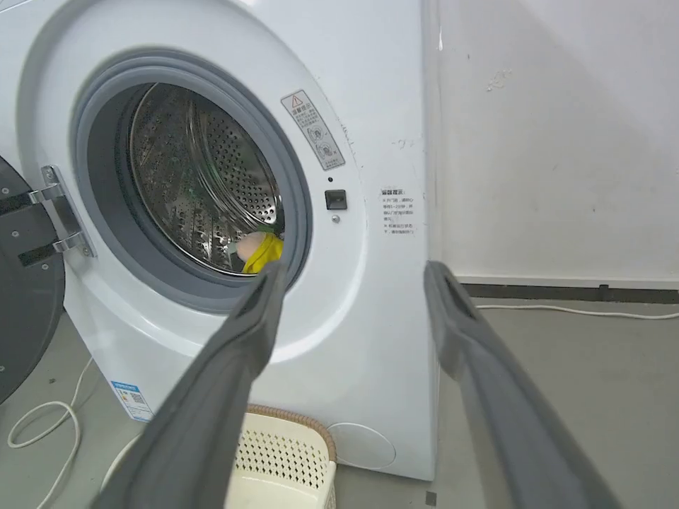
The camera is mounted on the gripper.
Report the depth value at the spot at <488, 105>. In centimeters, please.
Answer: 72.7
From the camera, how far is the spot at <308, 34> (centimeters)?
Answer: 28.6
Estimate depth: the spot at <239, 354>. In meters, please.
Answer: 0.078
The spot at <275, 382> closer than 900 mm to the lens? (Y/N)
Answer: Y
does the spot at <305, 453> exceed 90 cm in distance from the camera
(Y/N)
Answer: N
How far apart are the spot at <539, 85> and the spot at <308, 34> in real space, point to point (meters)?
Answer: 0.609
